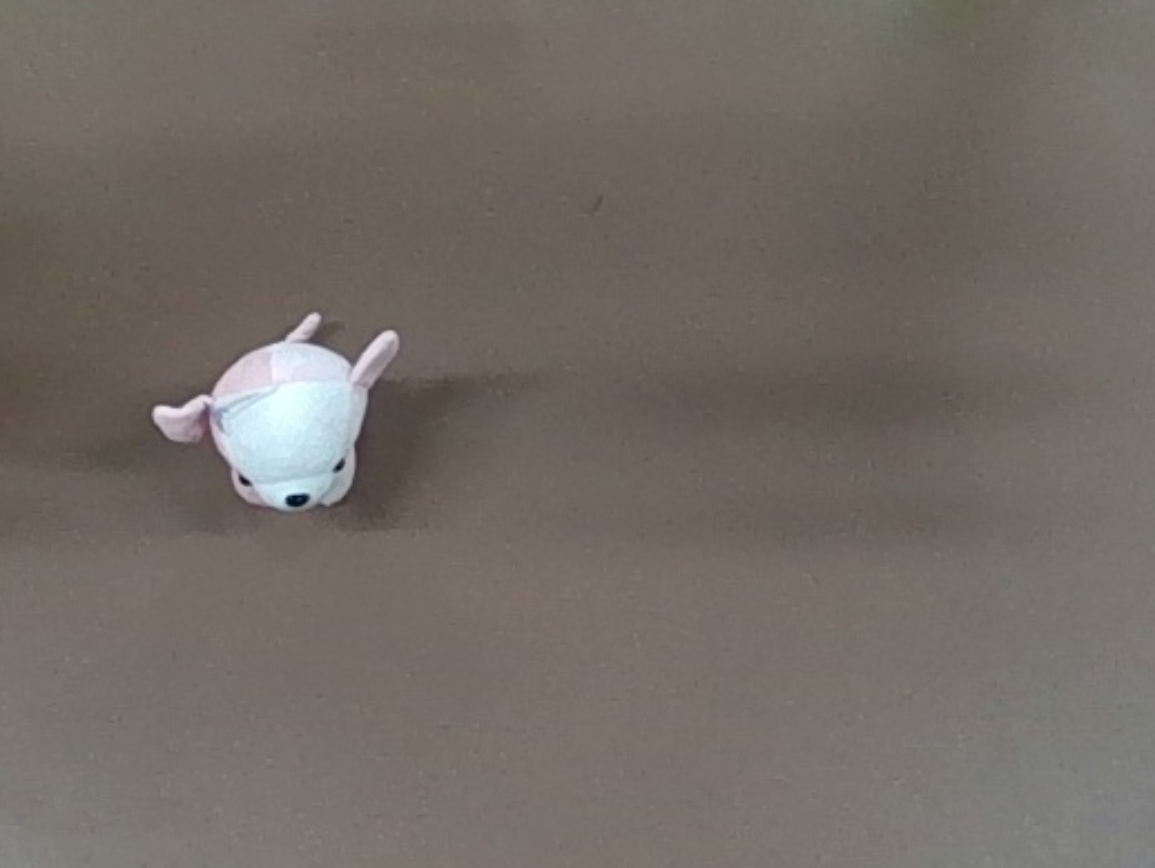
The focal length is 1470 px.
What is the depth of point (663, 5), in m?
1.266
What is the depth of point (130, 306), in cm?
117.3
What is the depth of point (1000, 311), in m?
1.152
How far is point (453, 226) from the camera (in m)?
1.192
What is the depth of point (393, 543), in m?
1.099
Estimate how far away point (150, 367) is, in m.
1.153
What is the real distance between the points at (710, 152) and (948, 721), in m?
0.482
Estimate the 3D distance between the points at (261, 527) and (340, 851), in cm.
24.2
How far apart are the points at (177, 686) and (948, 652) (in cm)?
55.8
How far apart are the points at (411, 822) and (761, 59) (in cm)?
68.7
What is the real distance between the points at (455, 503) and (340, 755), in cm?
20.4
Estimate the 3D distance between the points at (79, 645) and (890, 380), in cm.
64.8
